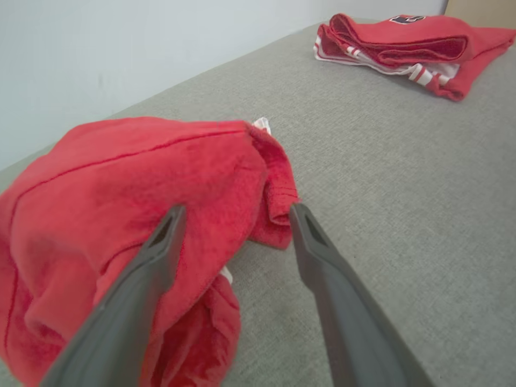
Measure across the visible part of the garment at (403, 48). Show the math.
Real size: about 19.0 cm
Edge pixels: (317, 31), (486, 65)
Apparent size = sqrt((486 - 317)^2 + (65 - 31)^2) = 172 px
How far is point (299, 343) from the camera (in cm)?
13.1
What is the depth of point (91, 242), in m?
0.094
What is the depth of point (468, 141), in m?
0.207
